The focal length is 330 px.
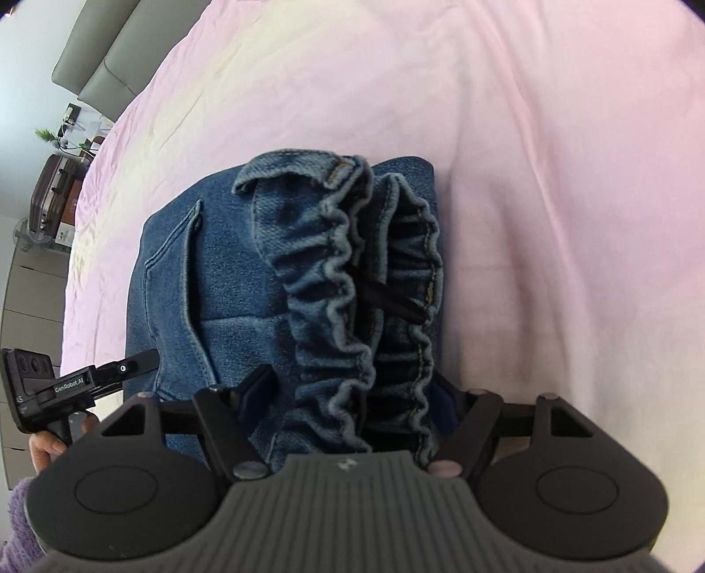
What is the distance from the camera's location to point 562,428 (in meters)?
0.07

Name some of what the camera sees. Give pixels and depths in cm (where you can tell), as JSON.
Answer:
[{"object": "pants", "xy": [229, 273]}, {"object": "pink sheet", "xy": [550, 176], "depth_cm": 12.2}, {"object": "suitcase", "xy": [53, 194]}, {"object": "cluttered shelf", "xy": [74, 128]}]

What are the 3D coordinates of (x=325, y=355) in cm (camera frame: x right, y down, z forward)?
(-0.9, 2.0, 10.1)

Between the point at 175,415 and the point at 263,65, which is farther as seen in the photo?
the point at 263,65

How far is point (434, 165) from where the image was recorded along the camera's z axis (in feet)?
0.53

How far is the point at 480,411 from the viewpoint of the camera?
0.262ft

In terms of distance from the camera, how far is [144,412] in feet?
0.24

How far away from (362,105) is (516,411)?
203 mm

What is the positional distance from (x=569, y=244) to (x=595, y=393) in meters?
0.06

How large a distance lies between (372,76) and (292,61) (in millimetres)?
115

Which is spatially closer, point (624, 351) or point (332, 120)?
point (624, 351)

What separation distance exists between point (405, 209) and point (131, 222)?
21.37 inches

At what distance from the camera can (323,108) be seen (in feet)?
0.72

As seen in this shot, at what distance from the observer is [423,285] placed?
117 millimetres

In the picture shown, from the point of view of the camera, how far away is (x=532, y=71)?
128mm

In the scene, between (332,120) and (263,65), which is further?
(263,65)

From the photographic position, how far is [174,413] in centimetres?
7.6

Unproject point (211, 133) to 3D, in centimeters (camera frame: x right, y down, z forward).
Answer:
(-16.6, -18.7, 32.4)
